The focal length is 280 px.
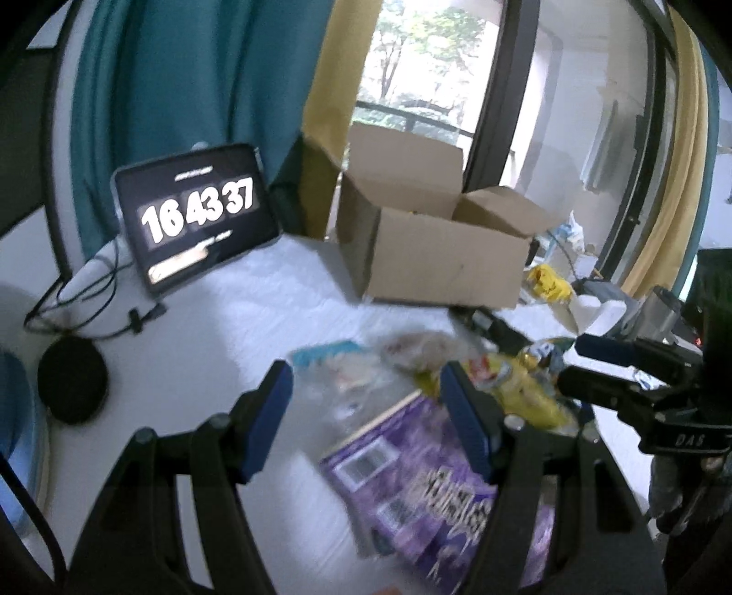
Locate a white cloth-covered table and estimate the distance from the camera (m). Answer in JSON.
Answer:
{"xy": [256, 301], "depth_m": 0.341}

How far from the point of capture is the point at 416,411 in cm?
21.0

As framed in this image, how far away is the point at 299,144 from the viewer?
0.425m

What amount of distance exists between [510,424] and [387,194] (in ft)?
1.726

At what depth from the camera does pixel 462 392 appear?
0.293 ft

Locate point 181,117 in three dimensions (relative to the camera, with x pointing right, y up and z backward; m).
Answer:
(-0.266, 0.261, -0.284)

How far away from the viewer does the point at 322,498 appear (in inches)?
6.84

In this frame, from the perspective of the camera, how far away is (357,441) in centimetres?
19.7

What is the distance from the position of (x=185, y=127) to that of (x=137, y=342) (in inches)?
12.14

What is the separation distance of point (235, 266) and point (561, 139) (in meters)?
0.927

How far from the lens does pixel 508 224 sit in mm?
450

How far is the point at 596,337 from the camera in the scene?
17.6 centimetres

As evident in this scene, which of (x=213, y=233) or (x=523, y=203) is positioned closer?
(x=213, y=233)

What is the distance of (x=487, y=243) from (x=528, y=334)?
6.97 inches

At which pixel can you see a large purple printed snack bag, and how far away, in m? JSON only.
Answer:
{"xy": [411, 494], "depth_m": 0.159}

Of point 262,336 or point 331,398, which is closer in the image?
point 331,398

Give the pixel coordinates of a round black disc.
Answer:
(73, 380)

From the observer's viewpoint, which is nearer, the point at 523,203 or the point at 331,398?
the point at 331,398

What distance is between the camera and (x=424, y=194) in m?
0.556

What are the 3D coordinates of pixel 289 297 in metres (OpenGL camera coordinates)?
(-0.097, -0.004, -0.363)
